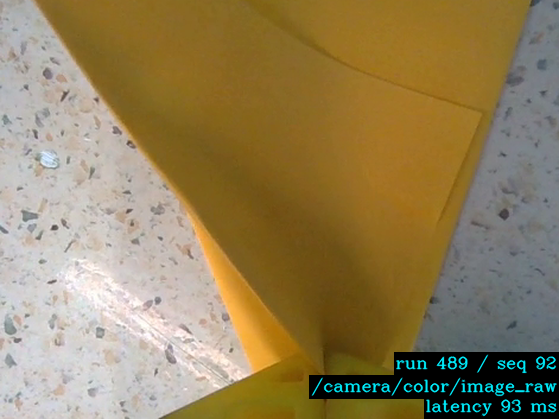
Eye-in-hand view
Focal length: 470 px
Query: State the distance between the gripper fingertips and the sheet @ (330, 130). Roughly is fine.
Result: That's about 5 centimeters.
